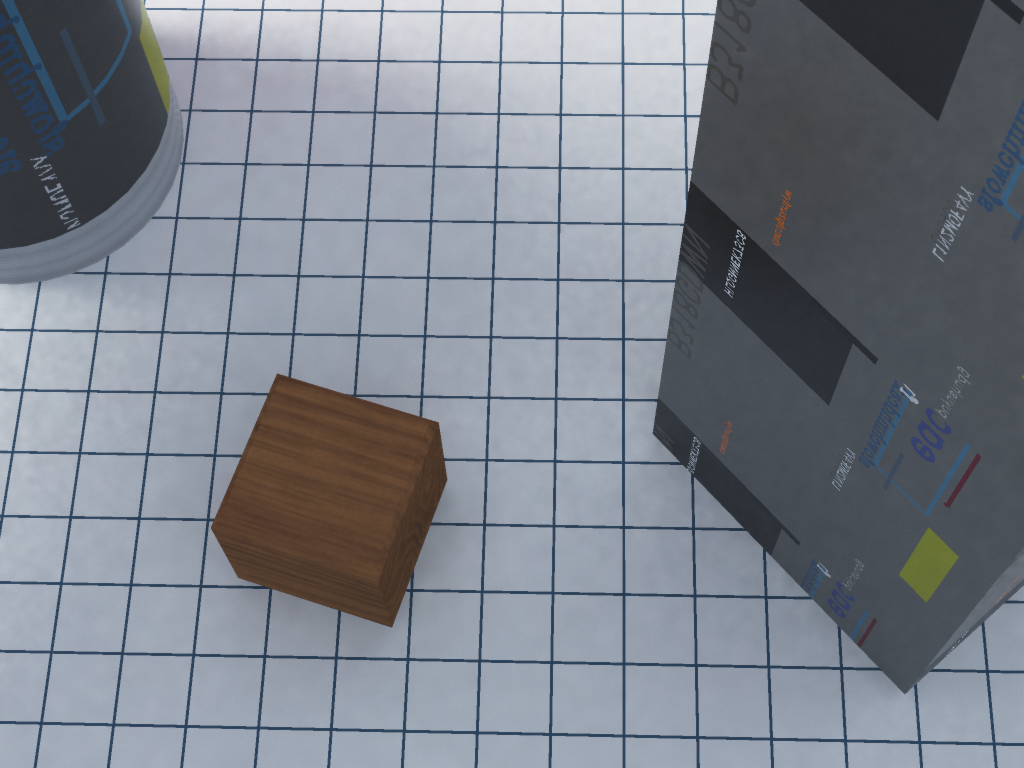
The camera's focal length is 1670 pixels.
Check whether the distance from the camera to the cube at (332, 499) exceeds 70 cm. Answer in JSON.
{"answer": false}
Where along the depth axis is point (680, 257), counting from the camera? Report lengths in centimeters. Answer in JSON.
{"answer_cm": 26.5}
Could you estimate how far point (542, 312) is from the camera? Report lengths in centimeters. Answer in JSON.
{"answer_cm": 34.4}
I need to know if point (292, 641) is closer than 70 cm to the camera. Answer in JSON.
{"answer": true}
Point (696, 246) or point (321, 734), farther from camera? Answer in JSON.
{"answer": "point (321, 734)"}
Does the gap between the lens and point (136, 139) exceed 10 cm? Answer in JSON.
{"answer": true}
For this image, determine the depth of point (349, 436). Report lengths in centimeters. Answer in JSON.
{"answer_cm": 30.0}
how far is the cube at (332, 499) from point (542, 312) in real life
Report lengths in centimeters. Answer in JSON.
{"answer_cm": 7.2}
